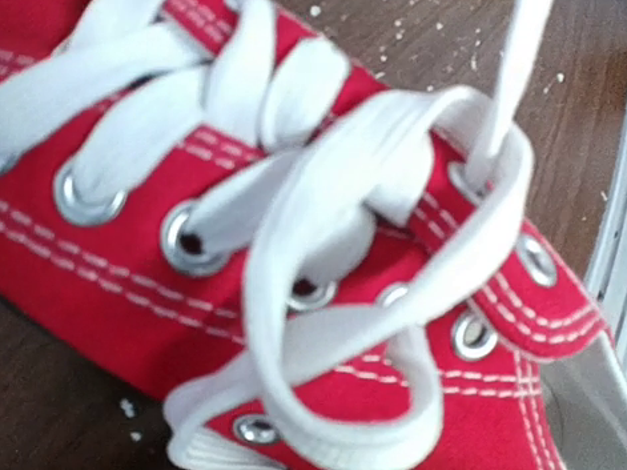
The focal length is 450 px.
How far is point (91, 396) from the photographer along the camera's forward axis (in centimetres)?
8.8

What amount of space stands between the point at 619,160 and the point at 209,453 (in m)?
0.28

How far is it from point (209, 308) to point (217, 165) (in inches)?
0.79

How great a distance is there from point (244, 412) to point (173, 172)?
0.04 m

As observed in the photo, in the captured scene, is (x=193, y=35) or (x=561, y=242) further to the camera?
(x=561, y=242)

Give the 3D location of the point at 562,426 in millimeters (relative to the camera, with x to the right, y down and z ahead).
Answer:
(51, 38, 75)

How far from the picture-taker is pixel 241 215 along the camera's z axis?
60 millimetres

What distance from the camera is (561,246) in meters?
0.18

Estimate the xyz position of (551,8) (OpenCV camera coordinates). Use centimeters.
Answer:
(14.8, -13.9, 22.6)

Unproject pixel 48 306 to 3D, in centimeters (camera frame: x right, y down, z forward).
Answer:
(-4.1, 1.1, 6.0)

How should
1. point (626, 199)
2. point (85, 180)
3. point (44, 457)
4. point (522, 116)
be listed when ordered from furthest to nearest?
1. point (626, 199)
2. point (522, 116)
3. point (44, 457)
4. point (85, 180)

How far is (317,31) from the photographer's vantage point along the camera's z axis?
5.28 inches

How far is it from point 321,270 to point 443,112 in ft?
0.10

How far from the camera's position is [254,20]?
6.1 centimetres

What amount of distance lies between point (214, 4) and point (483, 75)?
144 millimetres

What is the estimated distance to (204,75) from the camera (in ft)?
0.20

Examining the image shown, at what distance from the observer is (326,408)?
0.06m

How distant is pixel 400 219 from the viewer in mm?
62

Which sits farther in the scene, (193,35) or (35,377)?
(35,377)

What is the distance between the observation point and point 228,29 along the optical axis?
0.204 ft

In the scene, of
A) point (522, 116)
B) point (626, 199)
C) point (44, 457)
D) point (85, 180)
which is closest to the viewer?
point (85, 180)

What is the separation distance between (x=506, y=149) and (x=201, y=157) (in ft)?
0.14

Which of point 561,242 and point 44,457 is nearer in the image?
point 44,457
